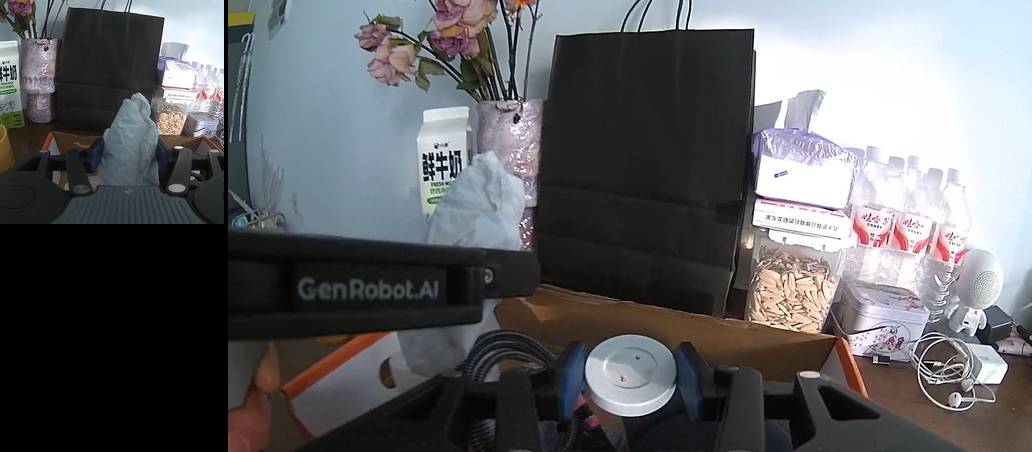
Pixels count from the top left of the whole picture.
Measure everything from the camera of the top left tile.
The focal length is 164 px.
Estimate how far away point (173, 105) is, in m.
0.448
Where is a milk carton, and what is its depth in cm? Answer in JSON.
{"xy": [8, 84], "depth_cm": 32.9}
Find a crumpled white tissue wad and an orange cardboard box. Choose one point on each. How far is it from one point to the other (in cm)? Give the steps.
Crumpled white tissue wad: pixel (131, 141), depth ≈ 12.5 cm
Orange cardboard box: pixel (48, 141), depth ≈ 25.1 cm
Gap across the image ≈ 14.5 cm
Depth gap = 25.1 - 12.5 = 12.6 cm
Total distance = √(gap across the image² + depth gap²) = √(14.5² + 12.6²) = 19.2 cm
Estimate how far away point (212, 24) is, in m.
0.497
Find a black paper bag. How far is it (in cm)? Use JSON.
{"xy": [109, 69], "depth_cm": 40.9}
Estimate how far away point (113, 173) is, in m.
0.120
